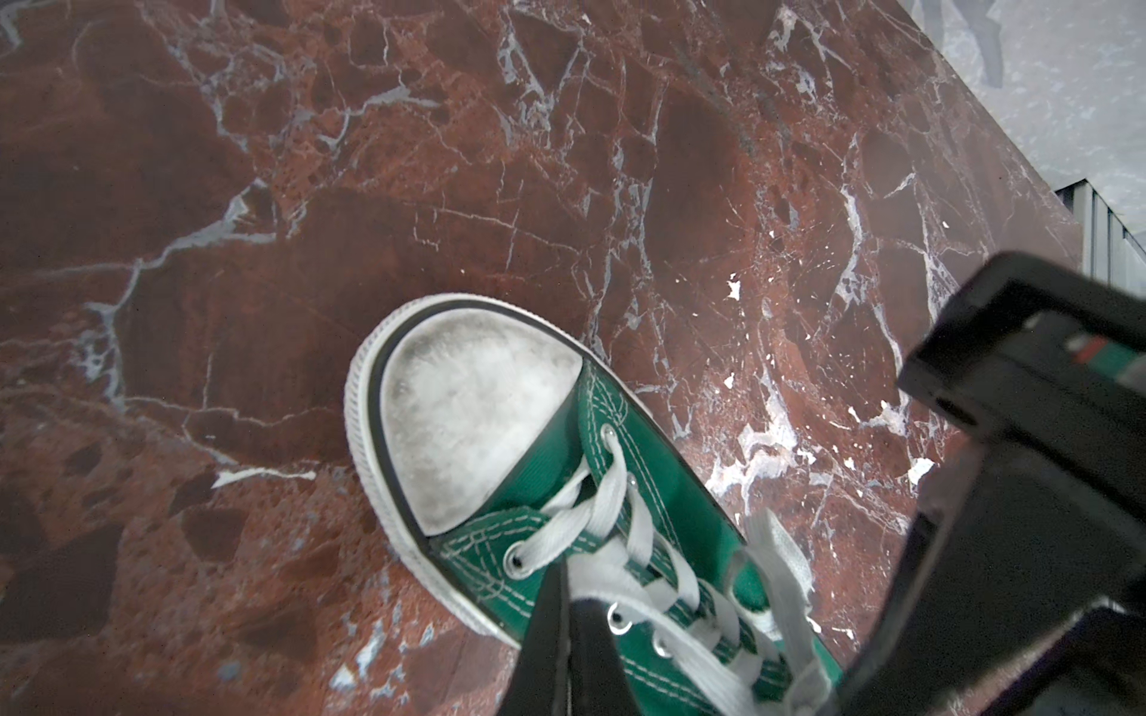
Measured in 3D, the distance from the shoe @ (519, 466) to the scuffed greyish rubber toe cap @ (479, 376) is 0.03 meters.
The breadth of the scuffed greyish rubber toe cap is about 0.05 meters.
The scuffed greyish rubber toe cap has a depth from the camera of 0.12 meters.
